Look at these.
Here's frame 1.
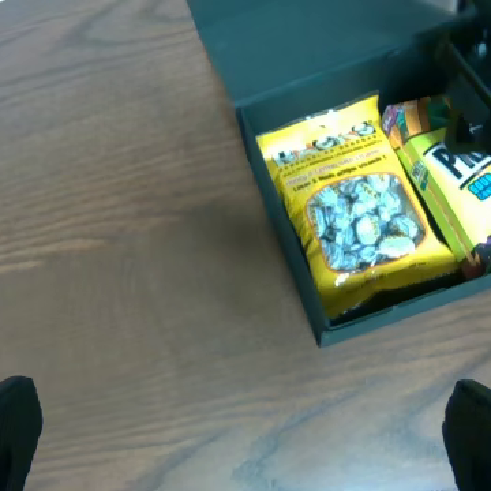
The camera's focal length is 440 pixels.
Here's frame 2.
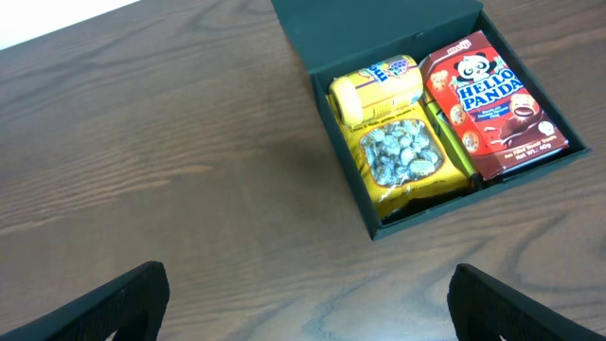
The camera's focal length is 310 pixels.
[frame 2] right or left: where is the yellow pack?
Right.
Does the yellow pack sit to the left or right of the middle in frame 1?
Right.
